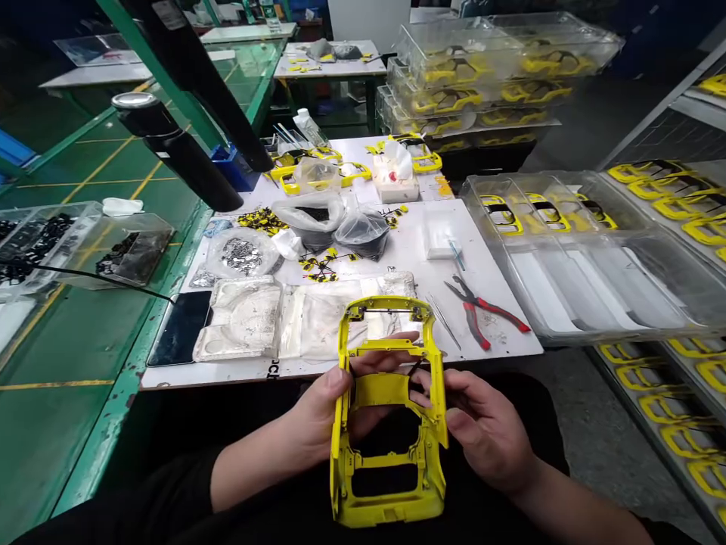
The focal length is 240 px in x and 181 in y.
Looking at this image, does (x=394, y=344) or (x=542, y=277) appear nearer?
(x=394, y=344)

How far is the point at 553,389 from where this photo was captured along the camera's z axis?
3.083 ft

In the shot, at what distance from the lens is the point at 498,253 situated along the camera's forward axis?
0.566m

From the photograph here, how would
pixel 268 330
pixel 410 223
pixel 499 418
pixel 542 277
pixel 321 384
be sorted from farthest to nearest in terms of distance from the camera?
pixel 542 277 → pixel 410 223 → pixel 268 330 → pixel 499 418 → pixel 321 384

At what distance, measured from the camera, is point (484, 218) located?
626mm

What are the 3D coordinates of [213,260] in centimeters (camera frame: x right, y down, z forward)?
(-28.9, -2.9, 47.7)

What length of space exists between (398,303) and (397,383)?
11.7 centimetres

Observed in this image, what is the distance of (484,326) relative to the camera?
38.1cm

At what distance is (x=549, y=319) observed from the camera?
0.520m

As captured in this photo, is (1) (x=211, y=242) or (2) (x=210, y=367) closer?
(2) (x=210, y=367)

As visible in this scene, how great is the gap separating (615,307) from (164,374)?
91.0 cm

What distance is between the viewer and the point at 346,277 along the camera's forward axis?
45.3 centimetres

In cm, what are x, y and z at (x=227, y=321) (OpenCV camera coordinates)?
(-20.3, 9.7, 37.0)

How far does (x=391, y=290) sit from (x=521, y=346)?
0.233 m

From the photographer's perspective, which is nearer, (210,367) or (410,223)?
(210,367)

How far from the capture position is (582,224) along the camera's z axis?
0.641 metres

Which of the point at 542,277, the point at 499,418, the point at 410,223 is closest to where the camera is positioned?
the point at 499,418

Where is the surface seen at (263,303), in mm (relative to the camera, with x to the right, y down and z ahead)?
(-162, 68, 397)

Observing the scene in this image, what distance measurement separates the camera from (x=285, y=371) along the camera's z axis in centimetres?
36.2

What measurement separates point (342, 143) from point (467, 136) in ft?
6.994

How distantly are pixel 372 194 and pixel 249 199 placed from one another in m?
0.329

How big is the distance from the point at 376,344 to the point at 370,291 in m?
0.186

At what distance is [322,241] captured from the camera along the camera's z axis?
0.484 meters
